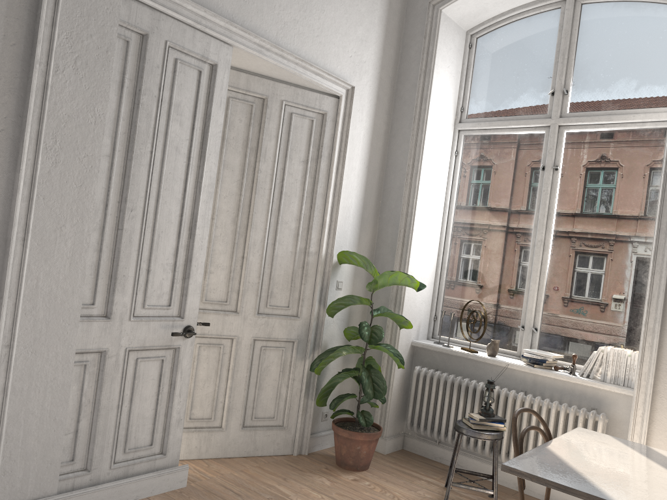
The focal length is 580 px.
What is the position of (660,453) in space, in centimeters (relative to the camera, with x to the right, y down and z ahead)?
(168, 102, 298)

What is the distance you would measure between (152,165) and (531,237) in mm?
3000

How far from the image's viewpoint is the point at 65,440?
3098mm

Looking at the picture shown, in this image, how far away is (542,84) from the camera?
4753mm

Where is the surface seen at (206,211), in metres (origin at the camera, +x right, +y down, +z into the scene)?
(-0.80, -0.27, 3.64)

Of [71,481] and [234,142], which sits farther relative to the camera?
[234,142]

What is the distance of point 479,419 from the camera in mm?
3960

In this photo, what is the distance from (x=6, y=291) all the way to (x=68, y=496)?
1173mm

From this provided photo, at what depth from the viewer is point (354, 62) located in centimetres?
459

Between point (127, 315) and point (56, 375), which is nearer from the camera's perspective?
point (56, 375)

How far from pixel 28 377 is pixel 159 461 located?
1.04m

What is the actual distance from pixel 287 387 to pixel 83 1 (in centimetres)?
291

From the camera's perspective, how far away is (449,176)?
17.0ft

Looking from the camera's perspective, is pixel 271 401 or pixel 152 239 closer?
pixel 152 239

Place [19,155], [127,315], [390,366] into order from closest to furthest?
[19,155] < [127,315] < [390,366]

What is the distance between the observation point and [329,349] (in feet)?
14.6

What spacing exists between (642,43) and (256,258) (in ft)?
10.8

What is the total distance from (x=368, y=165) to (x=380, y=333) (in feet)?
4.85

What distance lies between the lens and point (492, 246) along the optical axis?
490cm

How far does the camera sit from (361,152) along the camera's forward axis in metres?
4.77

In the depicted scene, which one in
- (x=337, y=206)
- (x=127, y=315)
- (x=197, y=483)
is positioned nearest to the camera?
(x=127, y=315)

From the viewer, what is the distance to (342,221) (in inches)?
184

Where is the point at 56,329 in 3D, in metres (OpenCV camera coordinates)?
(-1.42, 0.38, 2.96)
